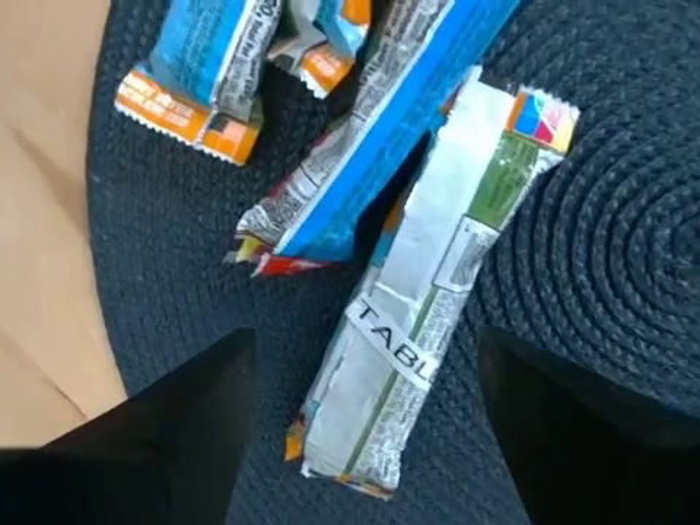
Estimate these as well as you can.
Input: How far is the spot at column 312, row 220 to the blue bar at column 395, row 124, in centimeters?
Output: 3.2 centimeters
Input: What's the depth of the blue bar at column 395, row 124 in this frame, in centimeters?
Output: 11.7 centimeters
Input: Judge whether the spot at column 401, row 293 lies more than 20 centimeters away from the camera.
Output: no
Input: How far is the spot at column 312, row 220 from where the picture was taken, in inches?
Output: 5.0 inches
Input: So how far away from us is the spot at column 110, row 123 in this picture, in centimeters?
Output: 15.9 centimeters
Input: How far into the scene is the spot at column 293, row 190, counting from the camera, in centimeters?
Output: 12.7 centimeters
